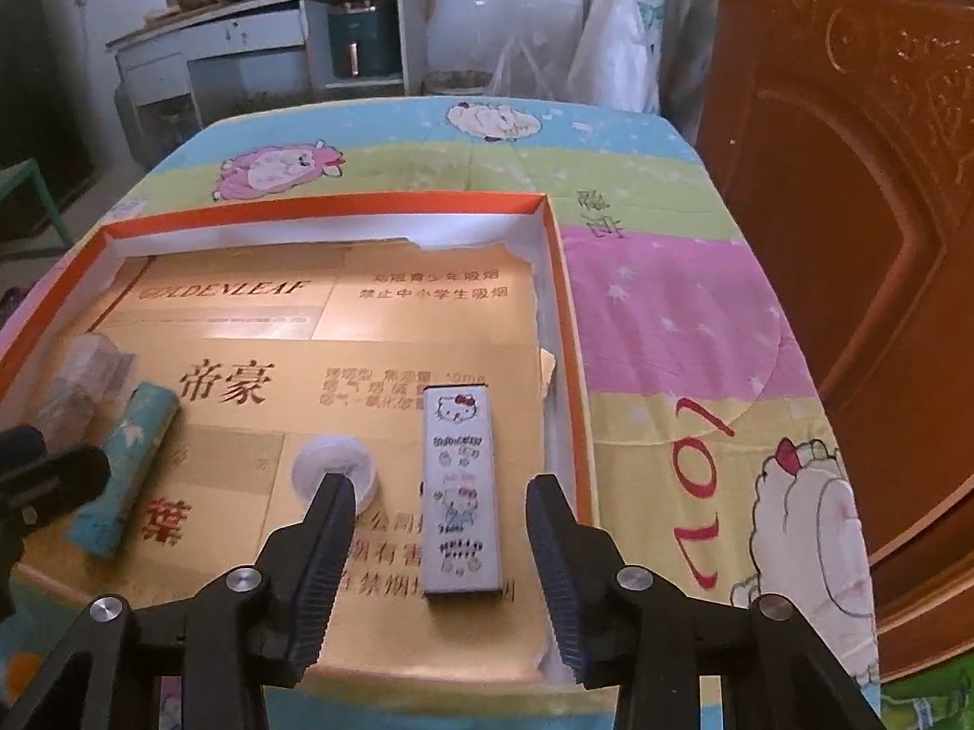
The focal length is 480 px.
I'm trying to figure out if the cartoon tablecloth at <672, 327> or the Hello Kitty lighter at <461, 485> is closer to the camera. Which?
the Hello Kitty lighter
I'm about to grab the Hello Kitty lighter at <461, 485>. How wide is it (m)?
0.025 m
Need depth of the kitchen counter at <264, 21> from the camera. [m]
1.217 m
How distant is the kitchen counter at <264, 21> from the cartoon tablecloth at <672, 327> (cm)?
164.0 cm
